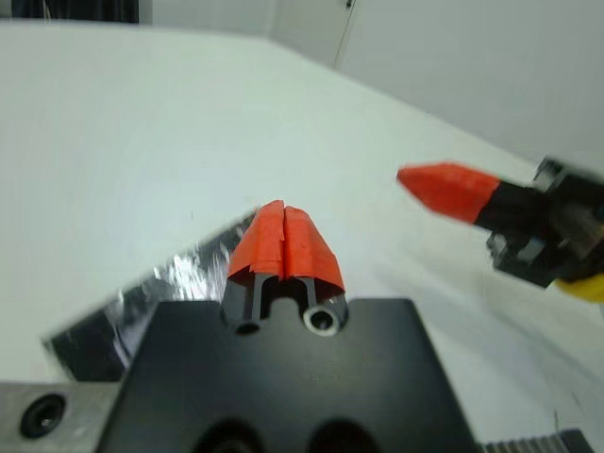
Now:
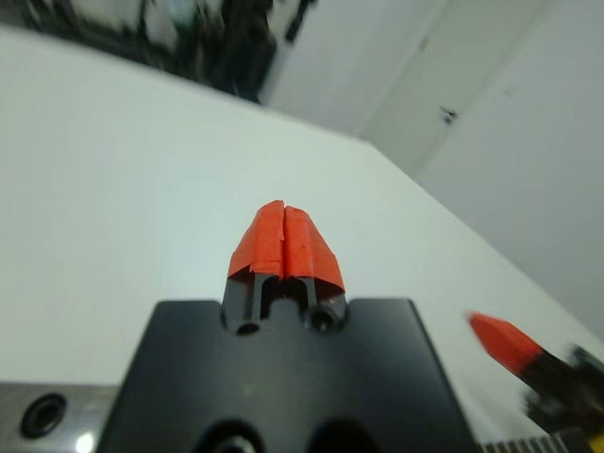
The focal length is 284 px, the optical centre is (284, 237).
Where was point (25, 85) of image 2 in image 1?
out of view
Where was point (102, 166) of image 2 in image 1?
out of view
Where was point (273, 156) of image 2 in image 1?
[117, 73]
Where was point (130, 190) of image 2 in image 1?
out of view
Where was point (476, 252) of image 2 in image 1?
[408, 126]
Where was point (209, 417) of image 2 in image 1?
on the gripper
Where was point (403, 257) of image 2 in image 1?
[327, 152]
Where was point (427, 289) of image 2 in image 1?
[364, 180]
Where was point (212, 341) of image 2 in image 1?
on the gripper
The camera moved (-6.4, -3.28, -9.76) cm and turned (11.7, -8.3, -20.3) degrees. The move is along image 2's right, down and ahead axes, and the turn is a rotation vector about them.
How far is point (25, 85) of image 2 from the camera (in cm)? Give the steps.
Same point in image 1: out of view, so can't triangulate
Estimated depth: about 30.6 cm
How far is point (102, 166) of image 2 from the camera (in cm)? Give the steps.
Same point in image 1: out of view, so can't triangulate
Estimated depth: about 27.4 cm
